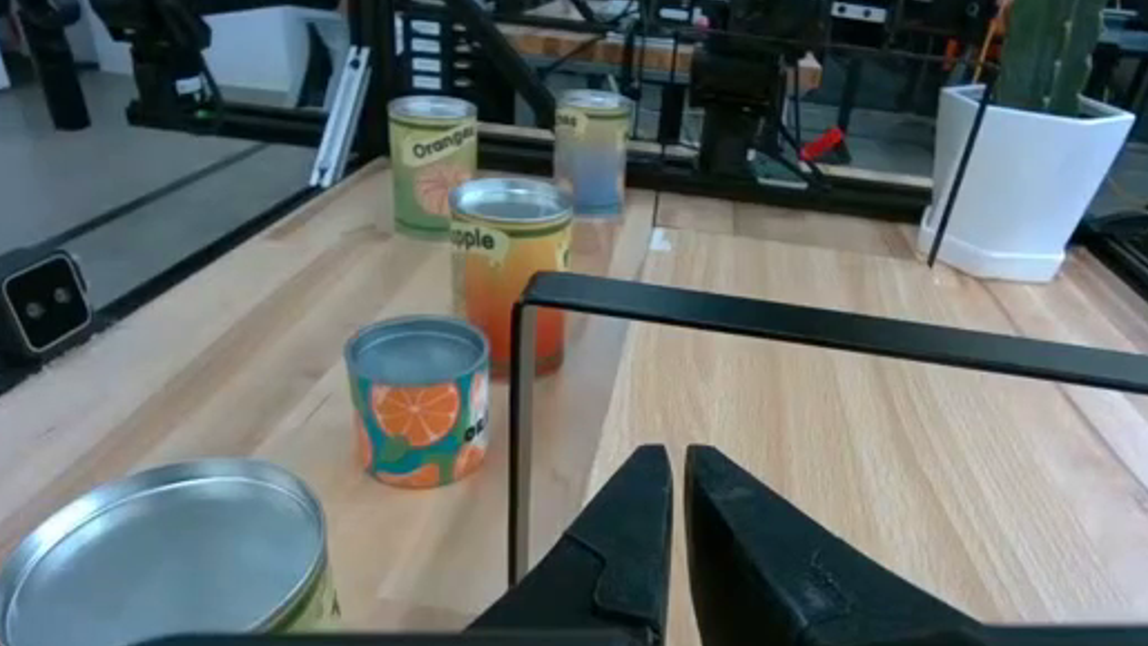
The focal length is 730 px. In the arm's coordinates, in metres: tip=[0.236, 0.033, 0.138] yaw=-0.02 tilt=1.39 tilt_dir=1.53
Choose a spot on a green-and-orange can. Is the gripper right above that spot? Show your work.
Green-and-orange can: at (509, 235)
Going straight down, the gripper lands: below the image
Error right in the image ≈ -0.061 m
Error up in the image ≈ 0.267 m
Image right, in the arm's axes = (cos(yaw), sin(yaw)) = (cos(-0.02), sin(-0.02)) = (1.000, -0.020)
Image up, in the arm's axes = (-sin(yaw), cos(yaw)) = (0.020, 1.000)
Move = error right · image right + error up · image up = -0.061 · (1.000, -0.020) + 0.267 · (0.020, 1.000) = (-0.056, 0.268) m
Goal = tip + move = (0.236, 0.033) + (-0.056, 0.268) = (0.180, 0.301) m
Length of the move = √((-0.056)² + 0.268²) = 0.274 m
Lined up (within 0.02 m)? 0.274 ≥ 0.02, so no
